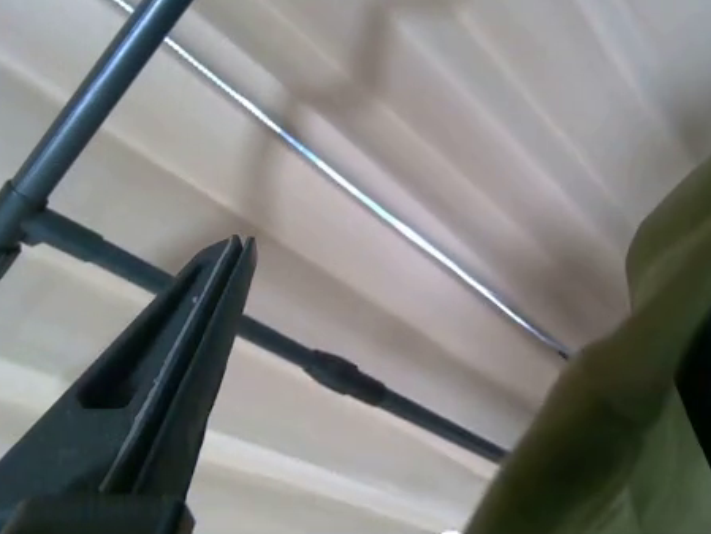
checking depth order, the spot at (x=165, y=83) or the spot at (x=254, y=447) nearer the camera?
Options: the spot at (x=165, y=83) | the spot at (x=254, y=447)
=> the spot at (x=165, y=83)
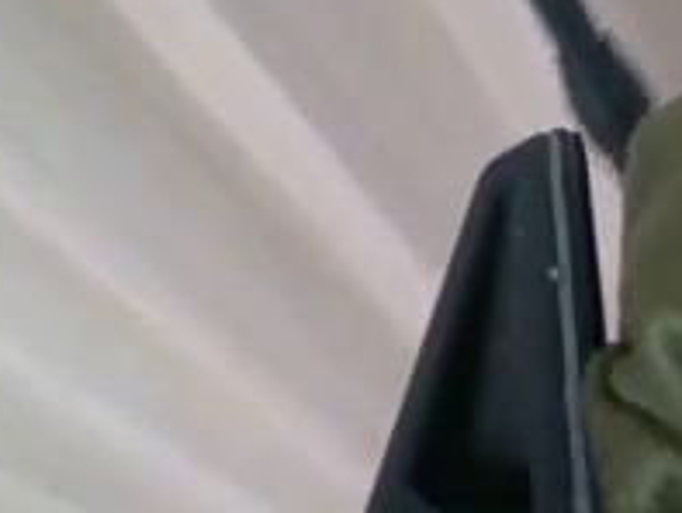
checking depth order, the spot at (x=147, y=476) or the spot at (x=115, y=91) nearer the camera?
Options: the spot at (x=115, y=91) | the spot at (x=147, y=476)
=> the spot at (x=115, y=91)
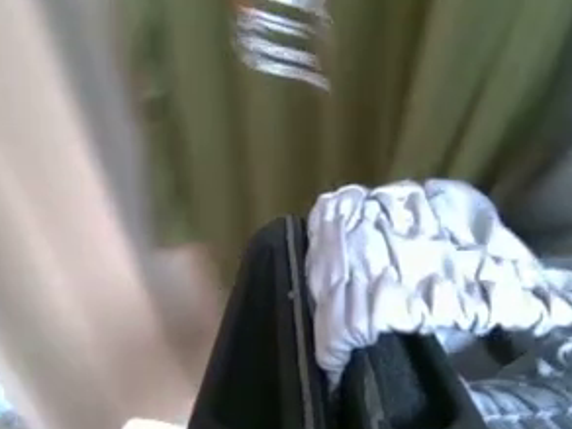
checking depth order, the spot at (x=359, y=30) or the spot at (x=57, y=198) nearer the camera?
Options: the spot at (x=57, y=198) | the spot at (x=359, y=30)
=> the spot at (x=359, y=30)
